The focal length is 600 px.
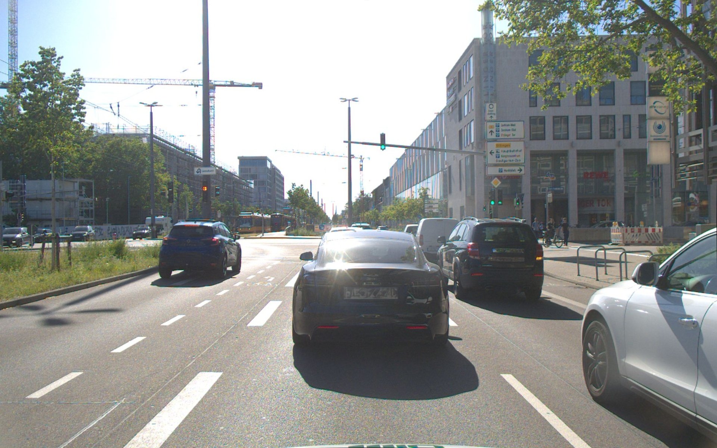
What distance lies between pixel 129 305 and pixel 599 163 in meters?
67.0

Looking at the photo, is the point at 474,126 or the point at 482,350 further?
the point at 474,126

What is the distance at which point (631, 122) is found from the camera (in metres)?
66.4

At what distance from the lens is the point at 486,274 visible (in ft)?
39.9

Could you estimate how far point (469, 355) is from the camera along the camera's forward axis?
7.19 m

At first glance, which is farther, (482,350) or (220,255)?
(220,255)

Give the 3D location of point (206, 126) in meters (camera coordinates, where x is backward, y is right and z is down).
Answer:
(-31.81, -8.34, -4.75)

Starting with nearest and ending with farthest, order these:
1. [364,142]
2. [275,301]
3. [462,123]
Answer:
[275,301], [364,142], [462,123]

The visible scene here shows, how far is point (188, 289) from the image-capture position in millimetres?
14133

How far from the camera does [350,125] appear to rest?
6770 cm

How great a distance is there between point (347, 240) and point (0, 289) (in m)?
8.54

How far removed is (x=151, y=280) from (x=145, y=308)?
18.2 ft

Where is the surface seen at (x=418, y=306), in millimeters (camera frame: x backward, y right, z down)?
(-6818, 610, 927)

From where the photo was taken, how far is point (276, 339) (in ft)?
26.6

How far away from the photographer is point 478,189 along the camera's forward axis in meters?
66.8

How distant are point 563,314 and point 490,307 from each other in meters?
1.43

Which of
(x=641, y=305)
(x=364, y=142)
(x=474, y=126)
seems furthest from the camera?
(x=474, y=126)

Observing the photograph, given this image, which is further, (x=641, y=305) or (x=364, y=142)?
(x=364, y=142)

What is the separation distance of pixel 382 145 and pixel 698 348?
2843 centimetres

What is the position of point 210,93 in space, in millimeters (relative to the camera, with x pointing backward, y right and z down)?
(-31944, -8157, -6427)

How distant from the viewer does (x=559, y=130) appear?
6679cm

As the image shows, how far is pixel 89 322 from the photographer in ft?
30.9

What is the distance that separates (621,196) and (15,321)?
66.3m
